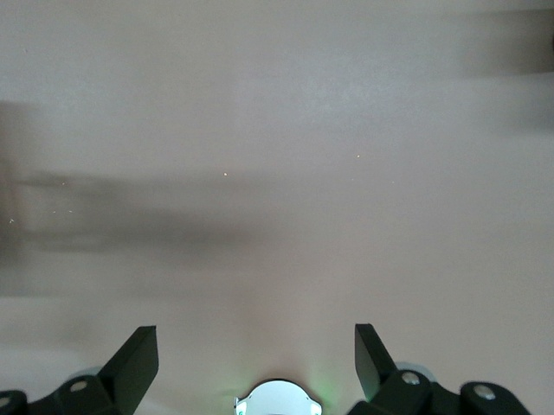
Q1. Checking: how far is the point at (42, 271) from my camera right now?
A1. About 0.685 metres.

Q2. Find the distance between the point at (336, 356) and the camera.
A2. About 0.714 metres.

Q3. What's the z-distance of the point at (481, 56) from the camera?
A3. About 0.568 metres.

Q4. is the point at (430, 192) further away than 0.4 metres from cam
Answer yes or no.
A4. Yes.

Q5. Estimate how far from the lens the point at (53, 93) is.
A5. About 0.600 metres.

Q6. Estimate how far the point at (336, 356) lies from the point at (481, 56) in the physical scene.
A6. About 0.637 metres.

Q7. If I'm looking through this camera, how far away is the point at (495, 251)?
A7. About 0.650 metres.

